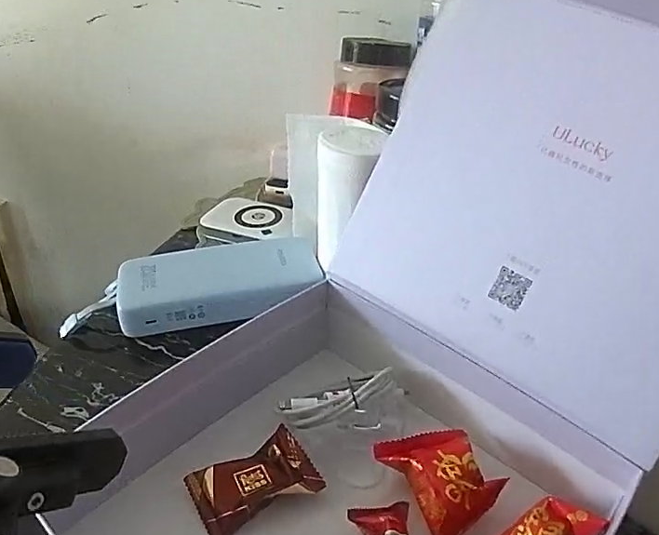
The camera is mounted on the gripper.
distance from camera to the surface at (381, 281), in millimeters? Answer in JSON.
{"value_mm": 341}
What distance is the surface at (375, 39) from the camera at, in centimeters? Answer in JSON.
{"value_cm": 49.9}
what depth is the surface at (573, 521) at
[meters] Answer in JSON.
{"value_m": 0.236}
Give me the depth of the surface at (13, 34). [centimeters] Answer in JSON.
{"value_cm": 64.9}
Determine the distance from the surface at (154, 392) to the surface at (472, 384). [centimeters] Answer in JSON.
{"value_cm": 17.5}
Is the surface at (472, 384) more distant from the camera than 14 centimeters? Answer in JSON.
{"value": true}
